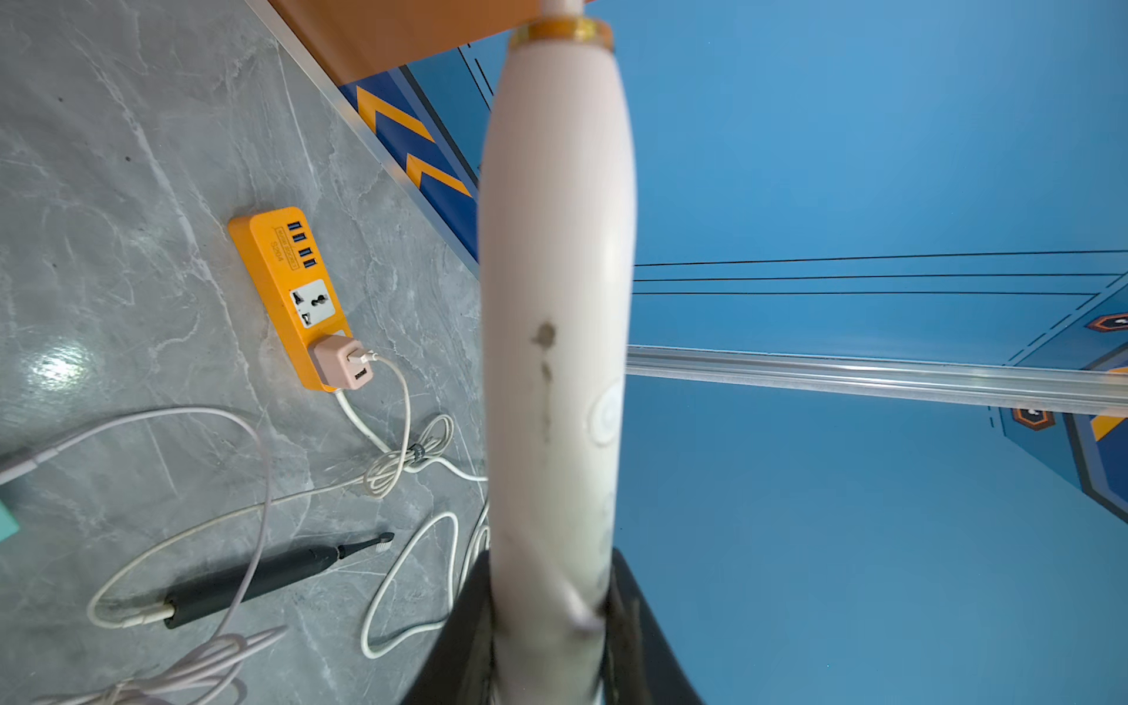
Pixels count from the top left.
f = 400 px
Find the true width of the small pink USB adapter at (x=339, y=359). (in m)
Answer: Roughly 0.048 m
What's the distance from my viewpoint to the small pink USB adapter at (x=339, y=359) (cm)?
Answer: Roughly 34.3 cm
